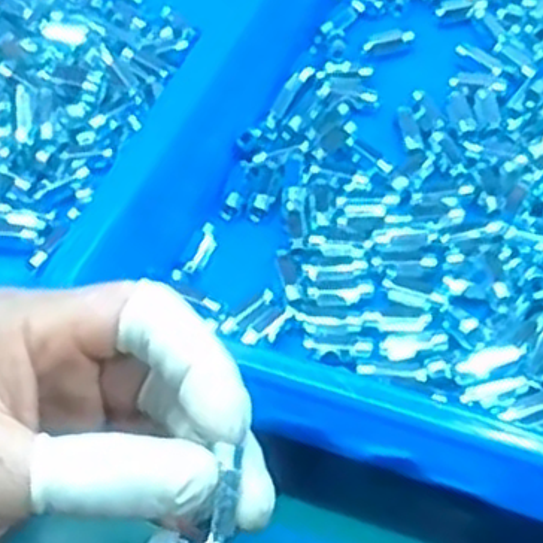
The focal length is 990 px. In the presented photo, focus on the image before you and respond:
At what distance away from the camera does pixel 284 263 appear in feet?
1.383

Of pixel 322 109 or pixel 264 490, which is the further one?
pixel 322 109

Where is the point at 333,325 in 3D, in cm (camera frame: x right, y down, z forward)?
(2.5, 2.2, 40.1)

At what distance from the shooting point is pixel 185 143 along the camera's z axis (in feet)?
1.353

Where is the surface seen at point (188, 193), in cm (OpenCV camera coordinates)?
(-3.5, -3.2, 42.4)

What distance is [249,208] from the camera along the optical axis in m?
0.447

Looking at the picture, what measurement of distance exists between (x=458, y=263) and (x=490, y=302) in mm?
25

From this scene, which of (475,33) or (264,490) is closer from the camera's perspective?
(264,490)

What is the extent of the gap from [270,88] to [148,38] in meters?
0.074

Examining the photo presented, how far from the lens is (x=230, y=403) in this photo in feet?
0.866

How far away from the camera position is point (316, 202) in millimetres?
443

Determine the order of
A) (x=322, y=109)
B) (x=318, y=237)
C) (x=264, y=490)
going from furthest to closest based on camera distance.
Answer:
(x=322, y=109), (x=318, y=237), (x=264, y=490)

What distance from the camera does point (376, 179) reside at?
1.482ft

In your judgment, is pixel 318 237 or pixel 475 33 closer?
pixel 318 237

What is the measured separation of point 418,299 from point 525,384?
5.8 centimetres

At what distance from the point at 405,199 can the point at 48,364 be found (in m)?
0.215

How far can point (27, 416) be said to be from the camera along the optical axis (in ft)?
0.876

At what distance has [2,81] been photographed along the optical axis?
48.4 cm

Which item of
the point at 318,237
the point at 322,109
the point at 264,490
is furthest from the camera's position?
the point at 322,109

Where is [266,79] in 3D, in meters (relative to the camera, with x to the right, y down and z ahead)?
(-0.002, -0.091, 0.488)

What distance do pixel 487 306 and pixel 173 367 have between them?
0.565ft

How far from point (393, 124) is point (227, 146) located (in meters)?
0.081

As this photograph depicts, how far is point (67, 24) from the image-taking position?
0.516 m
